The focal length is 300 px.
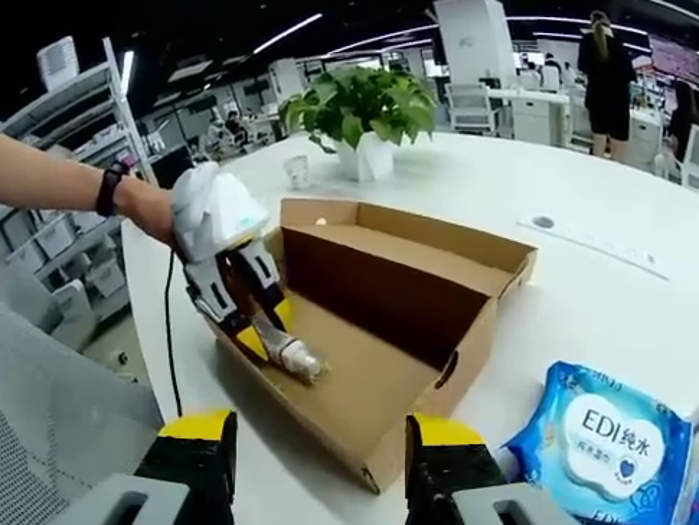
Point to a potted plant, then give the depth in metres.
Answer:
(365, 118), 0.638 metres

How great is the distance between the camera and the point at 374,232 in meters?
0.476

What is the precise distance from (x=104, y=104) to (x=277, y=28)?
3.540m

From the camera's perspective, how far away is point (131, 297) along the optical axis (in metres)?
0.523

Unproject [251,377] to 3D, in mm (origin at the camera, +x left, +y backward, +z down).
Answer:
(107, -308, 127)

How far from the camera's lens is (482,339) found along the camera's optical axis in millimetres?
214

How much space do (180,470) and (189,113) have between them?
6746 mm

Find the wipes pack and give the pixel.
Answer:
(607,447)

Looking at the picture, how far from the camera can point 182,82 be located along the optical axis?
15.525 feet

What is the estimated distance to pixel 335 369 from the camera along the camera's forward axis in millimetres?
296

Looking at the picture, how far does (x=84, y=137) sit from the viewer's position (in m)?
2.915

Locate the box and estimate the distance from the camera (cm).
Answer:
[408,292], 28.6 cm

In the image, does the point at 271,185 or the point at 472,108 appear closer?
the point at 271,185

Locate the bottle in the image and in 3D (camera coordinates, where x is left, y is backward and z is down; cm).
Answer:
(296, 358), at (5.2, -28.7, 9.5)

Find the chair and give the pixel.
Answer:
[5, 436]

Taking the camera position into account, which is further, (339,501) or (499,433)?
(499,433)

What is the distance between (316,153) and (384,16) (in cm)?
547.2

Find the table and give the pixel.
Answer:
[624, 292]

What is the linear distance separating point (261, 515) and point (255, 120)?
228.72 inches

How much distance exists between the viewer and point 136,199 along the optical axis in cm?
25.2

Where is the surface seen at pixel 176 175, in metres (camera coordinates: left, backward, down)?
(1.486, -2.268, -0.780)

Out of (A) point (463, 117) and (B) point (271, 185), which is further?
(A) point (463, 117)

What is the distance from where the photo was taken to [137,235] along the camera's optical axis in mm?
894
